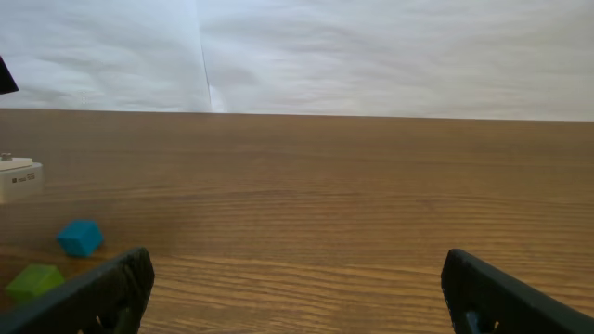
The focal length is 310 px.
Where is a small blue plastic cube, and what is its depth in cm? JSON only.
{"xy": [79, 237], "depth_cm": 31.1}
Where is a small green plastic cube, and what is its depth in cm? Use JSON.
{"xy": [40, 277], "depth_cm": 26.4}
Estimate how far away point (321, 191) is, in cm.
41.8
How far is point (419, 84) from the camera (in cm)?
58.3
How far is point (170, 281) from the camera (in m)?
0.296
